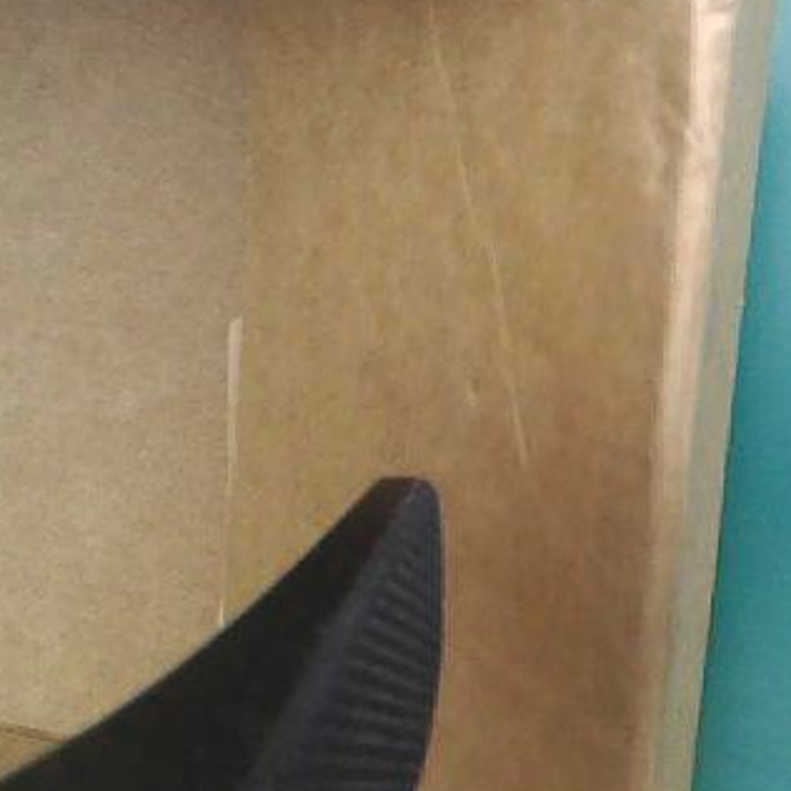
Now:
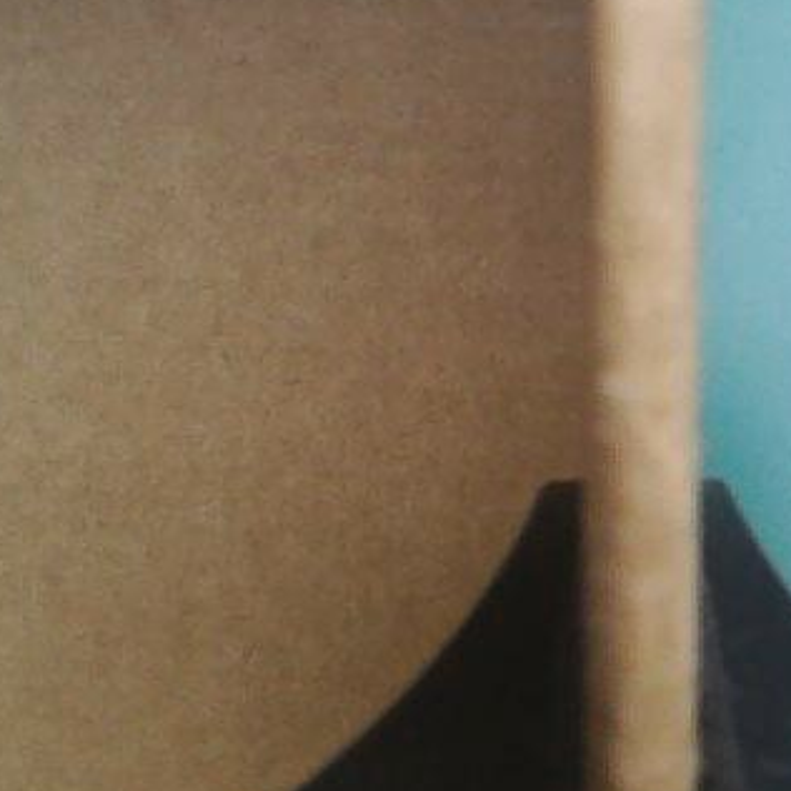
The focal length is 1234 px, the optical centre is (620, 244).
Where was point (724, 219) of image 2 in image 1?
out of view
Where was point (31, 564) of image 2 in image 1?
out of view
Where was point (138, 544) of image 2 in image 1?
out of view
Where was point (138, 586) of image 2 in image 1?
out of view
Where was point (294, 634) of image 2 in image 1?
out of view
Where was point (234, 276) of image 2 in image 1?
out of view
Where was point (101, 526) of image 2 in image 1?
out of view
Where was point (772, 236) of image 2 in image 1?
out of view
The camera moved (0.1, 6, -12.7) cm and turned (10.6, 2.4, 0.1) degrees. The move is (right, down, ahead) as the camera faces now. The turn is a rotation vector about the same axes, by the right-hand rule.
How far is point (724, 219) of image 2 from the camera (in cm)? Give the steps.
Same point in image 1: out of view, so can't triangulate
Depth ~ 39.0 cm
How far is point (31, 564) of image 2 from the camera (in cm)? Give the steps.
Same point in image 1: out of view, so can't triangulate
Depth ~ 14.7 cm
